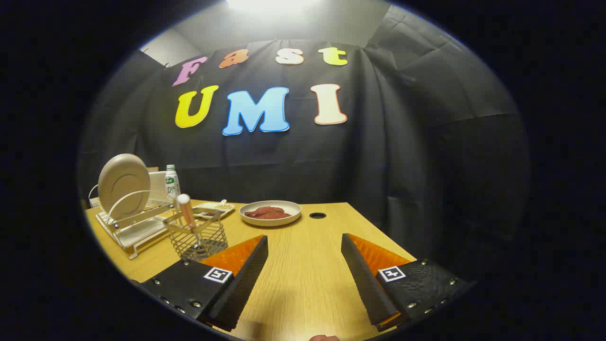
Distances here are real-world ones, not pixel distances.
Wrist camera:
Measure the straight-line distance from the point at (382, 159) to the point at (176, 164). No need to be exact. Reply in plain English.
=> Looks like 109 centimetres.
Could you tell me how far apart the point at (290, 246) and the point at (273, 277) really are? No need to be exact. Reply in plain English.
=> I'd say 11 centimetres.
the point at (176, 164) vs the point at (273, 277), which is further away
Reply in plain English.
=> I'd go with the point at (176, 164).
Find the distance between the point at (300, 285) and the point at (397, 191). No need to be exact. Reply in plain English.
=> About 63 centimetres apart.
Check whether the distance from the camera to the point at (290, 246) exceeds 50 centimetres. Write 1 for yes and 0 for no.
=> 0
Can you tell how far the point at (431, 161) is from the camera? No need to be exact. Reply in plain English.
=> Somewhere near 48 centimetres.
Checking: how far is the point at (382, 159) from my camera right now? No need to be exact. Reply in plain English.
=> I'd say 67 centimetres.
